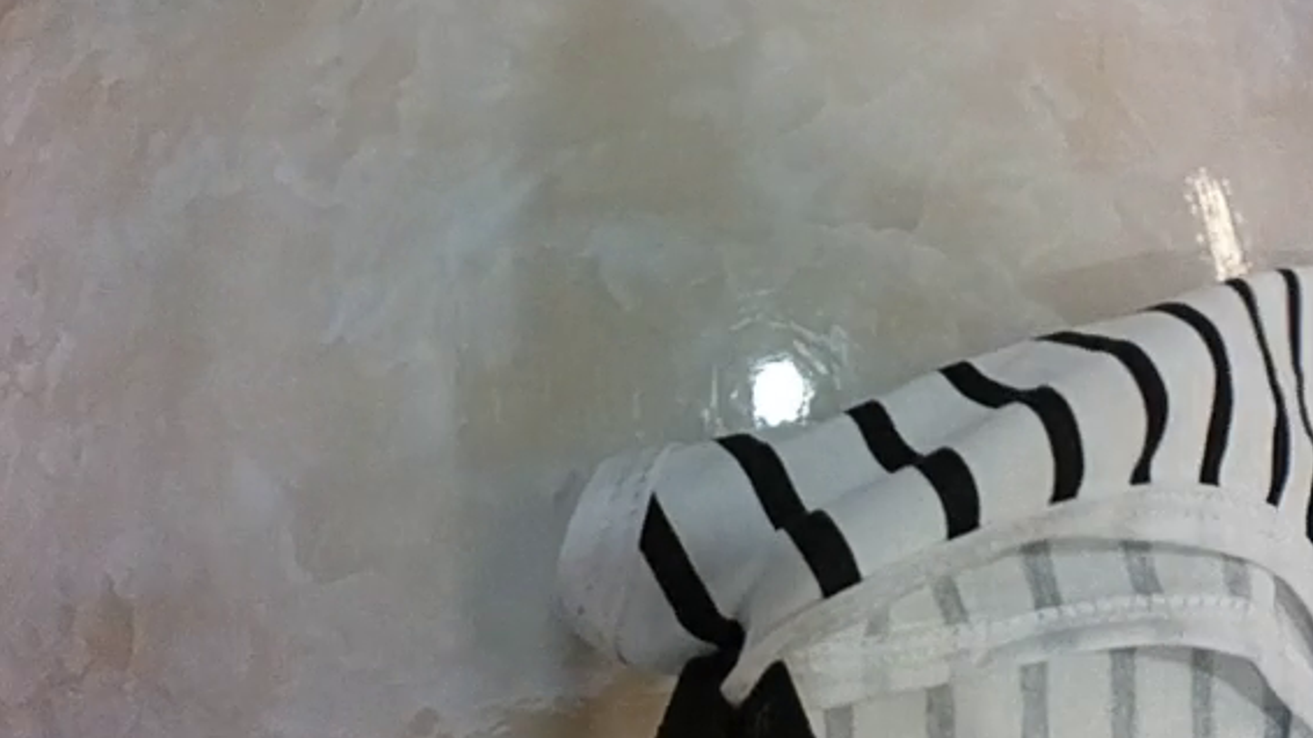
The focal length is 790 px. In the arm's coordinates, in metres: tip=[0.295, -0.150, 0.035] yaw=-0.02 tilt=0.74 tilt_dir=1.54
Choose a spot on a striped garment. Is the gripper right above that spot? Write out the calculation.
Striped garment: pixel (1126, 585)
Spot straight below the gripper: (734, 693)
Offset right in the picture ≈ 0.071 m
Offset up in the picture ≈ 0.008 m
Picture right, in the arm's axes = (cos(yaw), sin(yaw)) = (cos(-0.02), sin(-0.02)) = (1.000, -0.020)
Picture up, in the arm's axes = (-sin(yaw), cos(yaw)) = (0.020, 1.000)
Move = offset right * picture right + offset up * picture up = 0.071 * (1.000, -0.020) + 0.008 * (0.020, 1.000) = (0.071, 0.007) m
Target = tip + move = (0.295, -0.150) + (0.071, 0.007) = (0.366, -0.143) m
Distance to move = sqrt(0.071^2 + 0.007^2) = 0.071 m
Lined up (within 0.02 m)? 0.071 >= 0.02, so no
